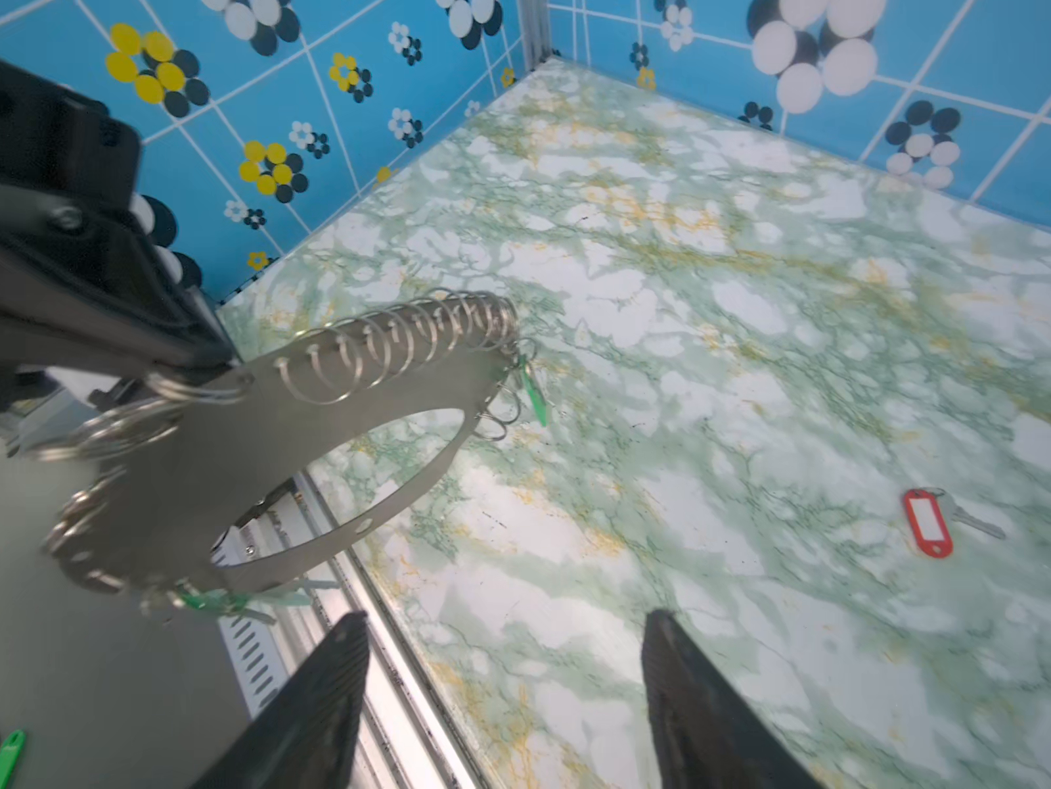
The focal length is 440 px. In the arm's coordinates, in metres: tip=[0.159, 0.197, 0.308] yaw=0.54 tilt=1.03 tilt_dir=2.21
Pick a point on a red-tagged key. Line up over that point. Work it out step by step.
Red-tagged key: pixel (929, 527)
Going straight down, the gripper lands at: (564, 663)
Offset right in the image ≈ 0.287 m
Offset up in the image ≈ 0.081 m
Image right, in the arm's axes = (cos(yaw), sin(yaw)) = (cos(0.54), sin(0.54)) = (0.858, 0.514)
Image up, in the arm's axes = (-sin(yaw), cos(yaw)) = (-0.514, 0.858)
Move = offset right × image right + offset up × image up = 0.287 × (0.858, 0.514) + 0.081 × (-0.514, 0.858) = (0.205, 0.217) m
Goal = tip + move = (0.159, 0.197) + (0.205, 0.217) = (0.364, 0.414) m
Length of the move = √(0.205² + 0.217²) = 0.299 m
Already lined up (within 0.02 m)? 0.299 ≥ 0.02, so no
